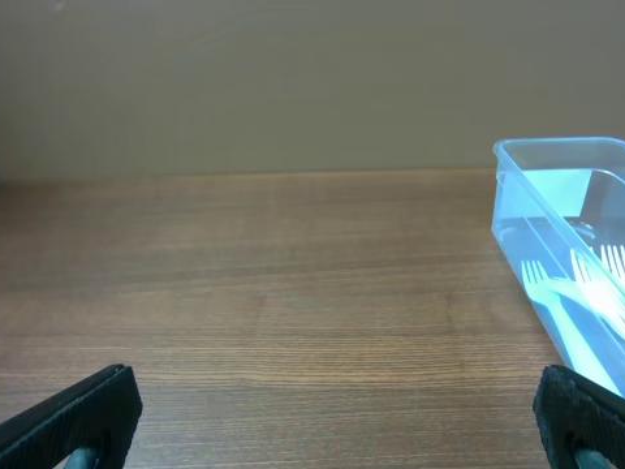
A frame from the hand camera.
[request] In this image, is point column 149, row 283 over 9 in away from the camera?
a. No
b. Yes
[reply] b
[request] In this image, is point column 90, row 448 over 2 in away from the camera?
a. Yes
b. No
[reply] a
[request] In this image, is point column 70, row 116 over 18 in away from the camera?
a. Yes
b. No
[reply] a
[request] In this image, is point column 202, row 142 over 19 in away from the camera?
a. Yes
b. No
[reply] a
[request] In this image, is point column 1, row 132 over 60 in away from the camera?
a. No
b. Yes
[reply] a
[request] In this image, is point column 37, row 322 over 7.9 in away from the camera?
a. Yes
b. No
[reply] a
